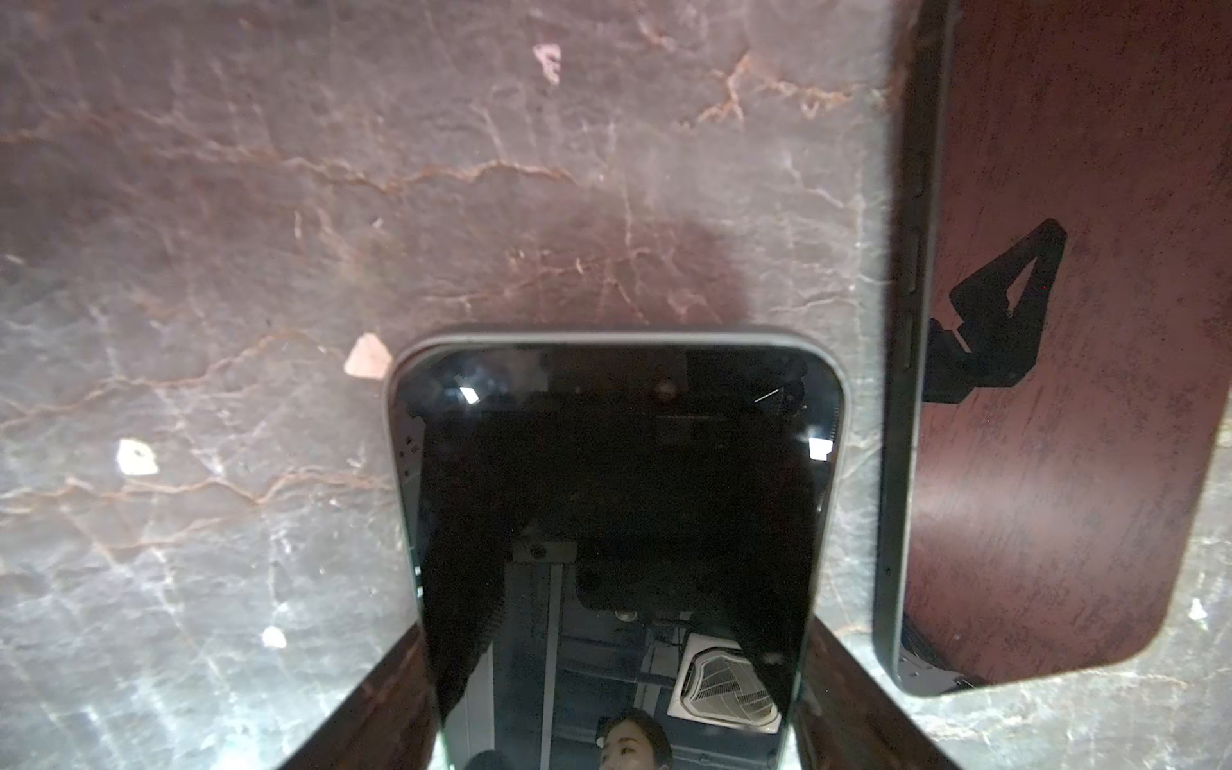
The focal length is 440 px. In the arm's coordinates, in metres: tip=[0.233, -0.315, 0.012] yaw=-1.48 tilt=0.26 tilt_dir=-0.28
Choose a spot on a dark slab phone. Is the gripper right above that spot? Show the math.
Dark slab phone: at (1067, 434)
Spot straight below the gripper: (605, 611)
Gap right in the image ≈ 0.103 m
Gap up in the image ≈ 0.039 m
Image right, in the arm's axes = (cos(yaw), sin(yaw)) = (cos(-1.48), sin(-1.48)) = (0.091, -0.996)
Image up, in the arm's axes = (-sin(yaw), cos(yaw)) = (0.996, 0.091)
Move = gap right * image right + gap up * image up = 0.103 * (0.091, -0.996) + 0.039 * (0.996, 0.091) = (0.048, -0.099) m
Goal = tip + move = (0.233, -0.315) + (0.048, -0.099) = (0.281, -0.414) m
Length of the move = sqrt(0.048^2 + (-0.099)^2) = 0.110 m
Lined up (within 0.02 m)? 0.110 >= 0.02, so no
